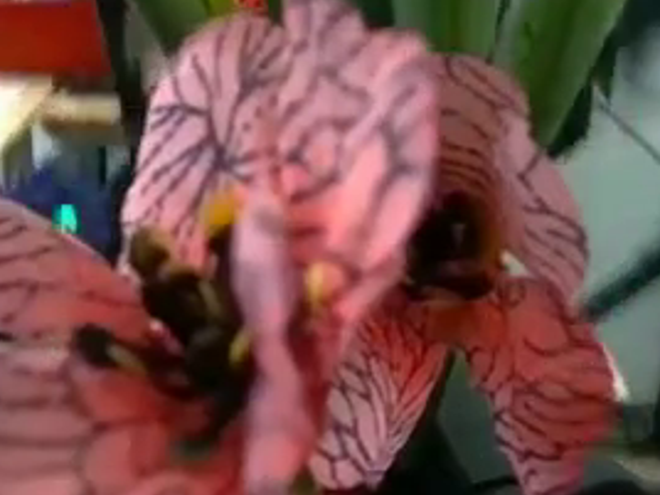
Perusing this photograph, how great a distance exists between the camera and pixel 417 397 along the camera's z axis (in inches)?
3.09

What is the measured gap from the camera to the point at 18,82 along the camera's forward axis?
1.91 m

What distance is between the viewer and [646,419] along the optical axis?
0.77m

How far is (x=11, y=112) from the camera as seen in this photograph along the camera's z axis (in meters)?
1.69

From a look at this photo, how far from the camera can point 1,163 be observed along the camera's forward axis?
1.45 m
